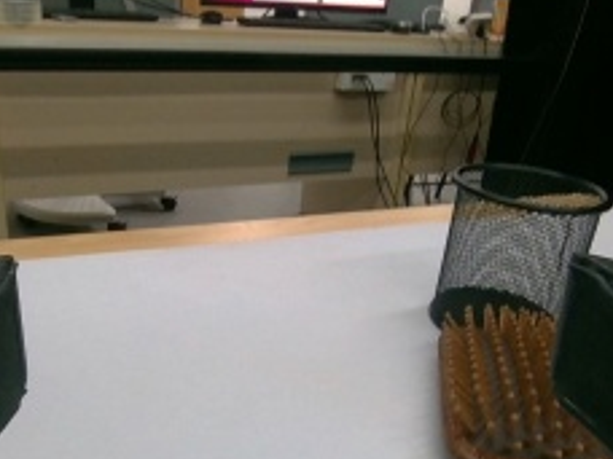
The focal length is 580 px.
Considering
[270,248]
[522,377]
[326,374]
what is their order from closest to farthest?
1. [522,377]
2. [326,374]
3. [270,248]

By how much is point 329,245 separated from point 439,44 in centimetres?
127.7

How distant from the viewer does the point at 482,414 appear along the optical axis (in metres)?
0.272

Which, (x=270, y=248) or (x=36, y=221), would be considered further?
(x=36, y=221)

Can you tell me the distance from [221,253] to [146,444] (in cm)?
22.4

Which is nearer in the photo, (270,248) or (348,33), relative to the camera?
(270,248)

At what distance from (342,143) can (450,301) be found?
1374mm

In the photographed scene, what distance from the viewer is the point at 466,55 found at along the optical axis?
1.647 m

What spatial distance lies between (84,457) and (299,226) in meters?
0.371

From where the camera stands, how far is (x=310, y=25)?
1.836m

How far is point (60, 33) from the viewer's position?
1.222 m

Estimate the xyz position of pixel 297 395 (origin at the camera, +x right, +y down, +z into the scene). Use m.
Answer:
(-0.006, 0.087, 0.305)

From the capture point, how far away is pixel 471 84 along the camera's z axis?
1.821 meters

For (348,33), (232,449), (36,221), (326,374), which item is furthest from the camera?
(36,221)

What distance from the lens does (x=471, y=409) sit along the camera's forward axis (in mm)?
277

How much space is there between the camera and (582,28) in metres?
1.450

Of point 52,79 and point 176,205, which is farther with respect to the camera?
point 176,205

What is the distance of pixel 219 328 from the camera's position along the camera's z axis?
35.8cm

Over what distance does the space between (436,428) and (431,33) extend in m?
1.577

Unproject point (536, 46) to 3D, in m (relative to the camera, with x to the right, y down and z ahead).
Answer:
(0.572, -0.461, 1.576)

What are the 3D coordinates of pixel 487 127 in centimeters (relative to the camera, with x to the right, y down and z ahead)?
(54.7, -31.2, 189.1)

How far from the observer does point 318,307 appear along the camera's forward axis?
399mm

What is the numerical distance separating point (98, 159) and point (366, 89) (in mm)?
774
